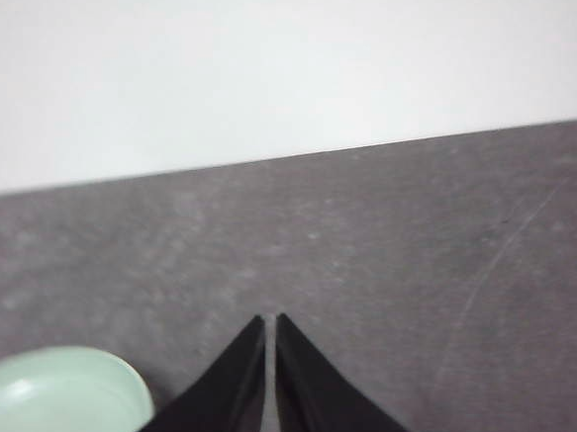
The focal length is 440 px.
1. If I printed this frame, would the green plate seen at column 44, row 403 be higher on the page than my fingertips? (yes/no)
No
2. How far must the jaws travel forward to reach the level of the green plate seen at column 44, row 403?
15.3 cm
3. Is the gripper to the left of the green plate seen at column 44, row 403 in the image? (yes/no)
No
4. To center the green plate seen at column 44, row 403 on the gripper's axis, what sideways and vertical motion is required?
Left by 16.4 cm, then down by 16.9 cm
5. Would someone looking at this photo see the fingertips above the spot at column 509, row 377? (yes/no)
Yes
